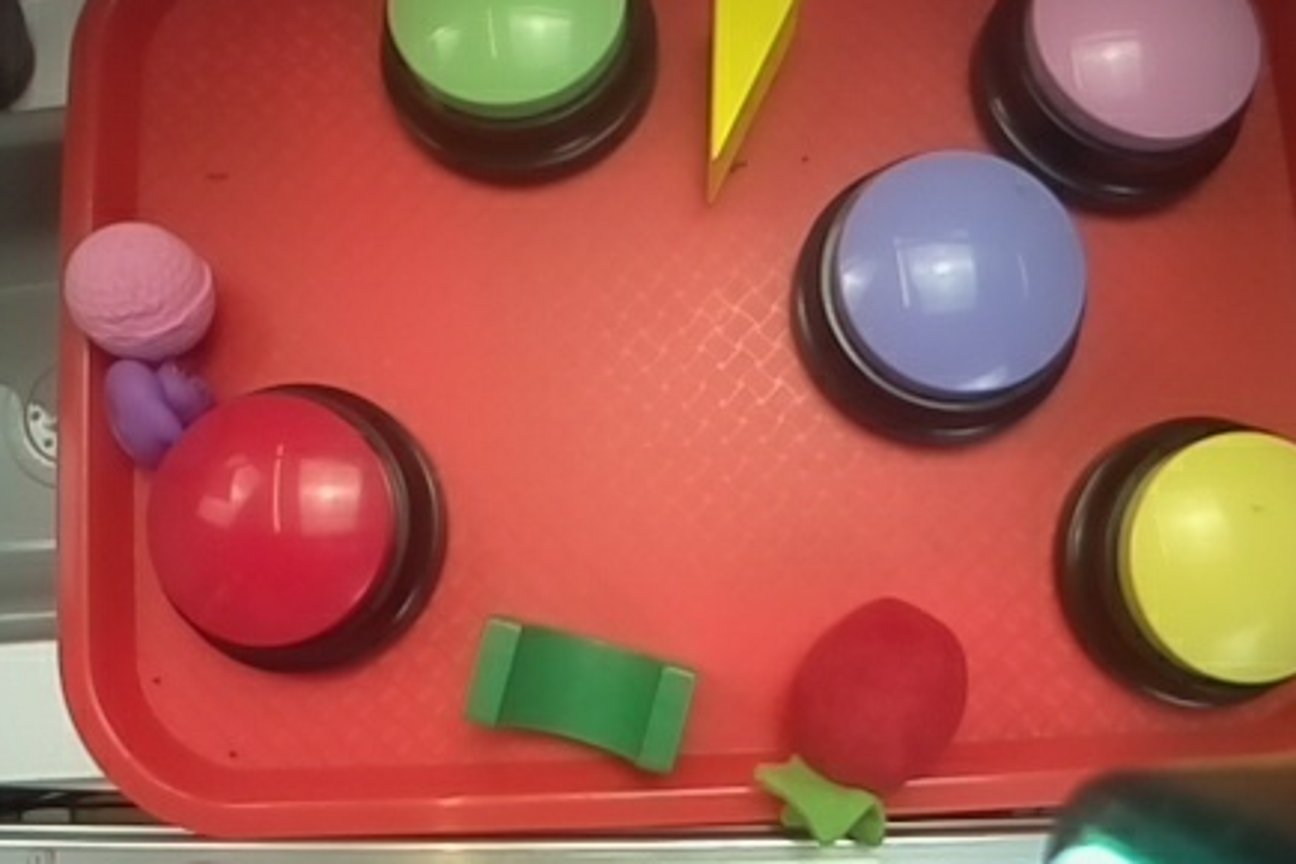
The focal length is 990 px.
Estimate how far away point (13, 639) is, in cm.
31.2
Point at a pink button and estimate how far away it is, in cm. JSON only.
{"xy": [1142, 31], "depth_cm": 27.9}
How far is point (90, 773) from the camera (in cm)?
30.1
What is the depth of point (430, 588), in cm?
29.4
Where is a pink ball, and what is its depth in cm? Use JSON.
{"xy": [138, 290], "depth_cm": 27.7}
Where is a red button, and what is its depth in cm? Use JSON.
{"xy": [269, 504], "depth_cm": 26.8}
